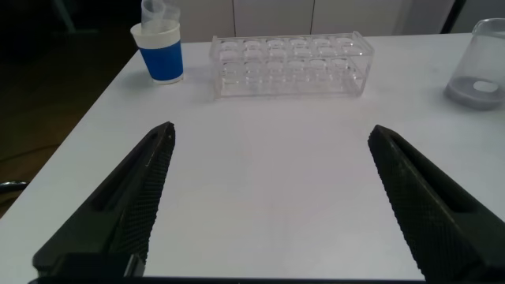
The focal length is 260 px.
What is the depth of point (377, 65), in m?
0.478
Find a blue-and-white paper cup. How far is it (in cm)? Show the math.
Location: (158, 46)
Opposite edges: (142, 54), (181, 51)
Size in the image = sqrt((181 - 142)^2 + (54 - 51)^2) = 39 px
True size ≈ 6.2 cm
Depth = focal length * true size / size in the image = 260 * 6.2 / 39 = 41.3 cm
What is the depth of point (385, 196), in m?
0.264
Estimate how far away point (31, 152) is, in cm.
148.8
